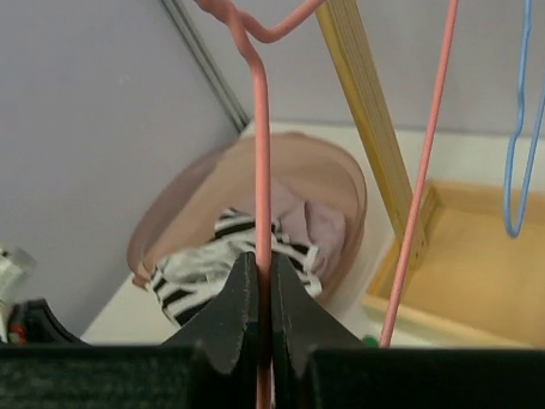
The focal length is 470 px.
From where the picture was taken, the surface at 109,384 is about 32 millimetres away.
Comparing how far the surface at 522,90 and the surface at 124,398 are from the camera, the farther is the surface at 522,90.
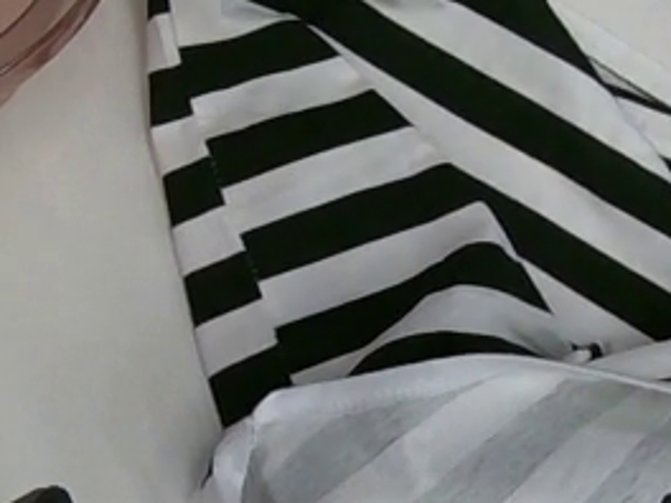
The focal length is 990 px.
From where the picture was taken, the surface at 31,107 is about 389 millimetres away.
